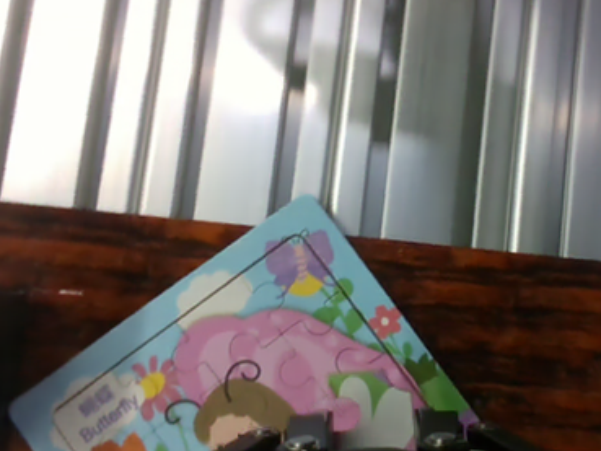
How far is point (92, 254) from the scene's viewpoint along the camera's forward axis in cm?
31.8

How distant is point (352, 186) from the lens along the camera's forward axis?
317mm

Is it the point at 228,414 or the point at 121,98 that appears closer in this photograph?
the point at 228,414

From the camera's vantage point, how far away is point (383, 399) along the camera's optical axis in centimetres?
30.0

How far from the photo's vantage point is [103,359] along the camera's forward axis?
12.15 inches

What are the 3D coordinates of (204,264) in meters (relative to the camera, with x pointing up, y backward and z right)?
(-0.016, -0.310, -0.039)

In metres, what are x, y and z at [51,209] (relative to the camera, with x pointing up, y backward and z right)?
(0.007, -0.322, -0.103)

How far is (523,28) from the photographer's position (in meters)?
0.32

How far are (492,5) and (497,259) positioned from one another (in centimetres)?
11.5

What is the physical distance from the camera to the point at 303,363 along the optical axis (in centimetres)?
30.3

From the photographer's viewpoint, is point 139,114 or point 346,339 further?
point 139,114

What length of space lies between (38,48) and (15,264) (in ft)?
0.30

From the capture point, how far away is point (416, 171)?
31.6 cm

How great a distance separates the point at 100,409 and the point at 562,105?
23.3 centimetres

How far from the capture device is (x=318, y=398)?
0.988ft

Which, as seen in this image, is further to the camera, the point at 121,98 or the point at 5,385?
the point at 121,98

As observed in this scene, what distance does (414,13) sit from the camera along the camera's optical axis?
12.77 inches

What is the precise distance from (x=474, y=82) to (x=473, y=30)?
0.02 meters

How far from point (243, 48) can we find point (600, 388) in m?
0.21

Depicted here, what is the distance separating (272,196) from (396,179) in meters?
0.05

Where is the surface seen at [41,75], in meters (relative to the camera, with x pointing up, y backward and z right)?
(0.064, -0.330, -0.110)
